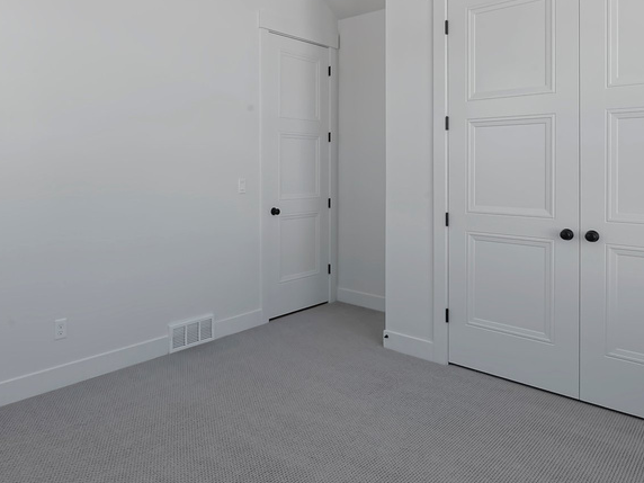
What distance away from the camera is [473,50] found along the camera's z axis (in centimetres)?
333

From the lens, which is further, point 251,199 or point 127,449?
point 251,199

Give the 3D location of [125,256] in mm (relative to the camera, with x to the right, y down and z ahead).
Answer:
(-1265, 90, 3446)

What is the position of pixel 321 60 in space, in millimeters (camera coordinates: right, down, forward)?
(-13, -1615, 4765)

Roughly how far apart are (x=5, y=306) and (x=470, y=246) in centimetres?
271

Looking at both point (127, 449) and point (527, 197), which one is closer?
point (127, 449)

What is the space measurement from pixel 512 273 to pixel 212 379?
1882 millimetres

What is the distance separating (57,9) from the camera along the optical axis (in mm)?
2936

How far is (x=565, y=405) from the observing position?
314 centimetres

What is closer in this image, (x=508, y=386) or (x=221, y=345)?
(x=508, y=386)

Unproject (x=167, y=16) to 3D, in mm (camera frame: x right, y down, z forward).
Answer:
(-1053, -1529, 3521)

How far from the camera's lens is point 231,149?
4.05 metres

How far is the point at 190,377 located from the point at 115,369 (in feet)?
1.66

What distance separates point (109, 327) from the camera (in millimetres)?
3405

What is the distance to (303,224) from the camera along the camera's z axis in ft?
15.7

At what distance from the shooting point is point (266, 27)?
4184 millimetres

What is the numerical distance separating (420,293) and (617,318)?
1.13 metres

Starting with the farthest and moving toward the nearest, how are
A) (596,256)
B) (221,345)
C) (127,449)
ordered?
1. (221,345)
2. (596,256)
3. (127,449)

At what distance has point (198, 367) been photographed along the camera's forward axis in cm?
354

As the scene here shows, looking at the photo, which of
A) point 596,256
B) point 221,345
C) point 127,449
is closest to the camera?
point 127,449

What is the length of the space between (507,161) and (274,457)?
6.79 ft

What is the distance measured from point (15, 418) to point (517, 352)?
278 cm

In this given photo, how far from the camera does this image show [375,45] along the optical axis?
4.70 m
